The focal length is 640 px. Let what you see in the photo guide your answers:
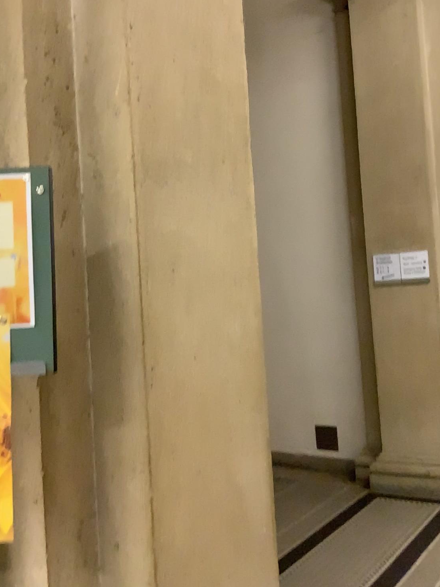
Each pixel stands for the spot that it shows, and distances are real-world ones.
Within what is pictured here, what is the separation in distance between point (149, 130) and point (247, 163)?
1.34 ft

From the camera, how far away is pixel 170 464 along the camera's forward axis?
1.55 metres

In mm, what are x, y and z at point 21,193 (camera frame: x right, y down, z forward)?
(-384, -194, 1230)

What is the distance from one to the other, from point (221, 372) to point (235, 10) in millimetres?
1093

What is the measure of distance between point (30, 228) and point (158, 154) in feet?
1.54

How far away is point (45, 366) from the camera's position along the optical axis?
1.25m

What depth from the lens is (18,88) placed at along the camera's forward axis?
1.47m

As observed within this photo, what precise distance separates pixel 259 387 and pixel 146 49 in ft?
3.24

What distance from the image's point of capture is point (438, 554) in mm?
3678

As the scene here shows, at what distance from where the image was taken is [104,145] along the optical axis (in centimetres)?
152

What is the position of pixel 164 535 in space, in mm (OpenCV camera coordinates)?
(-130, 568, 1526)

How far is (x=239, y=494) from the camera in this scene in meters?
1.78

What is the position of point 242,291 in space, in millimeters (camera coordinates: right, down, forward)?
(64, -6, 1849)

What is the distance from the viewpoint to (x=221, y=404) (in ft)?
5.71

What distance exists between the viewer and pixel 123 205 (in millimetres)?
1505

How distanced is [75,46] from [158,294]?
661 mm

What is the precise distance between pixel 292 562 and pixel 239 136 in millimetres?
2718

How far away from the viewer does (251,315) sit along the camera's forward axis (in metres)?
1.89
